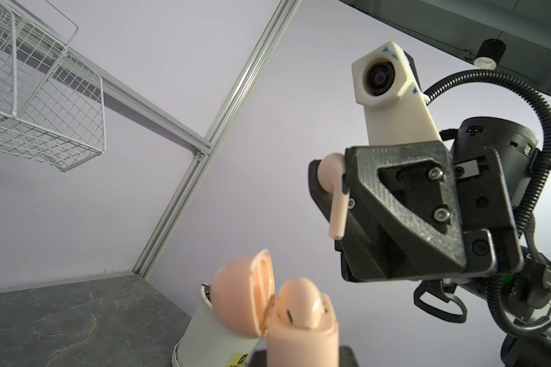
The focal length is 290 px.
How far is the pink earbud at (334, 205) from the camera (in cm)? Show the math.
True size ≈ 3.3 cm
Edge pixels: (329, 155), (339, 239)
Size in the image = √((339 - 329)² + (239 - 155)²) = 85 px
Depth = focal length × true size / size in the image = 290 × 3.3 / 85 = 11.3 cm
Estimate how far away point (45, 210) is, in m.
0.520
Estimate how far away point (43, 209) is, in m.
0.517
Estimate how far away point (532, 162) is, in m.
0.215
